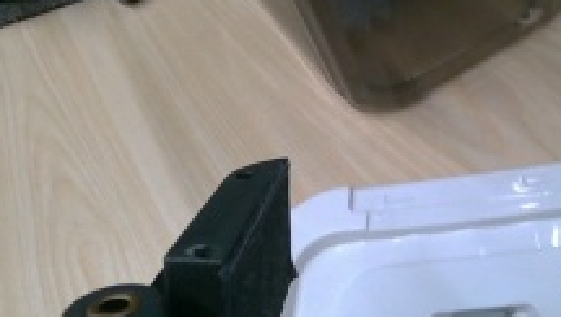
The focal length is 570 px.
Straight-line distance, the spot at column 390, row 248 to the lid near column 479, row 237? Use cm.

About 3.2 cm, straight-line.

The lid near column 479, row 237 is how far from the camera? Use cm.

Roughly 19.5 cm.

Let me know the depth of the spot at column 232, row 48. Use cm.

Estimated at 33.4 cm.

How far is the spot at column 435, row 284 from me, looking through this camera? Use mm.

Somewhere near 185 mm.

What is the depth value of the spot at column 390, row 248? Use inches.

About 8.0 in from the camera.

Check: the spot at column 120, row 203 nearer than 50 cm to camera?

Yes.

